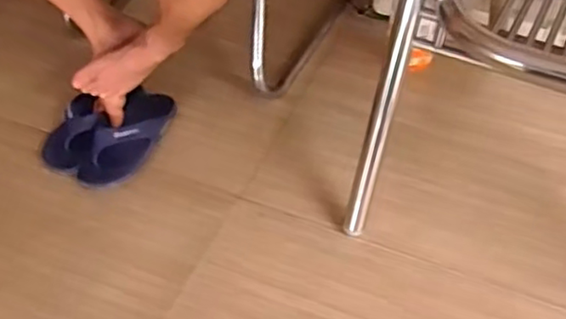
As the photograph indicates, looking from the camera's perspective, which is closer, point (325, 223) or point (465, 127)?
point (325, 223)

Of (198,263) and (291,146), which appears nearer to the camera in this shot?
(198,263)

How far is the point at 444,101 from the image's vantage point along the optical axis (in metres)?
1.345

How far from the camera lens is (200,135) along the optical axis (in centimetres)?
127.7

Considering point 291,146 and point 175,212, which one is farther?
point 291,146

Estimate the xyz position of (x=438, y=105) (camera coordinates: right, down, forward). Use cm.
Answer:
(33.0, -11.5, 133.9)

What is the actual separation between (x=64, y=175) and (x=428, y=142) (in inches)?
28.06

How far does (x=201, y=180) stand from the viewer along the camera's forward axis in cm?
119.6

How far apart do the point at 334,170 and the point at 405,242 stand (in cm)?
19.8

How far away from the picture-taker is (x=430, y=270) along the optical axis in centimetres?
107.3

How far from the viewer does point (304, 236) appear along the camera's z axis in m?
1.115

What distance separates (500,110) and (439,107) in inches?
5.23

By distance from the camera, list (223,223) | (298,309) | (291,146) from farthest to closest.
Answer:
(291,146) → (223,223) → (298,309)

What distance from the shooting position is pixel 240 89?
4.513 ft

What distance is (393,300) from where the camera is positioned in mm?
1027

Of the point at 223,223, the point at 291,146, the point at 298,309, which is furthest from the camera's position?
the point at 291,146

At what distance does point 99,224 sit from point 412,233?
1.823ft

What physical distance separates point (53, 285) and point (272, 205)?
38.8 centimetres

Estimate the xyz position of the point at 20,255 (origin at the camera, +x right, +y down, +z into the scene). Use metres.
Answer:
(-0.436, 0.161, 1.090)

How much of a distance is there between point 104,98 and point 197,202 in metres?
0.279

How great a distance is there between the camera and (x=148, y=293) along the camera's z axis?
1.044 meters

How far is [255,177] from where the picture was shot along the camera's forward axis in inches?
47.51

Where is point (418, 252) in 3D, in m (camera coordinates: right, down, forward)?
(0.238, 0.163, 1.106)
